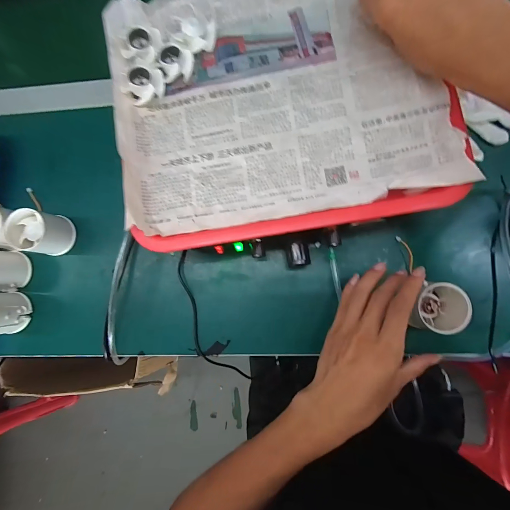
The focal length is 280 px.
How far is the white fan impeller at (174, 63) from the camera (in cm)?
29.0
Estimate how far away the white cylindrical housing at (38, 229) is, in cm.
35.9
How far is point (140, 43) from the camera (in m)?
0.28
